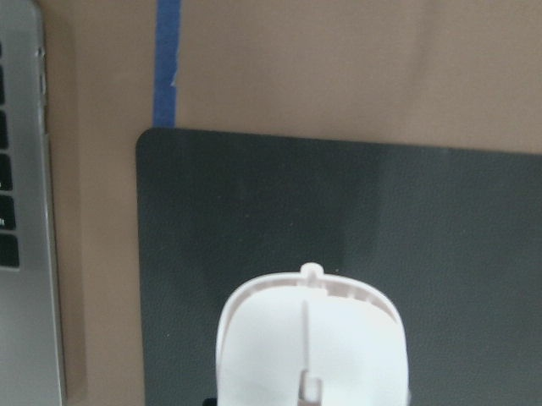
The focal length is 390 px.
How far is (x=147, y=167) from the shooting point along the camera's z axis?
0.175 m

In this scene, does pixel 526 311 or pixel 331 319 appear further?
pixel 526 311

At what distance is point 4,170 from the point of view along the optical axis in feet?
0.560

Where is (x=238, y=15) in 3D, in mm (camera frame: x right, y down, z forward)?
(-13, -75, 155)

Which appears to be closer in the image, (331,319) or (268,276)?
(331,319)

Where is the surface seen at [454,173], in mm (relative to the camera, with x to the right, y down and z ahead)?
(78, -13, 167)

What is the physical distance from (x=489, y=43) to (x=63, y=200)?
194 mm

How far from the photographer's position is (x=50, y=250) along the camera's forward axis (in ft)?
0.613

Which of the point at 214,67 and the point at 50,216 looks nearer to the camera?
the point at 214,67

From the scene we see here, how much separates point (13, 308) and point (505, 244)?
233mm

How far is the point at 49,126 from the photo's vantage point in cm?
17.3

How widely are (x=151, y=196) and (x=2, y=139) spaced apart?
0.066m

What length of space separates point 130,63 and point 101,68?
13mm

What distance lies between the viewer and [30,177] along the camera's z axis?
0.175 m

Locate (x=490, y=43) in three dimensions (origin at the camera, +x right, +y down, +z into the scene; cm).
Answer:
(8.5, -6.2, 15.1)

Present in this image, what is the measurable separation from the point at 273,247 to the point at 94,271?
0.292 feet

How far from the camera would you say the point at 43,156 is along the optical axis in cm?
17.6

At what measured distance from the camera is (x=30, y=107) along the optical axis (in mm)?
167

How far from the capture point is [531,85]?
154 millimetres

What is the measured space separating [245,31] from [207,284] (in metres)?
0.115

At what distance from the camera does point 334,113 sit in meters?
0.163
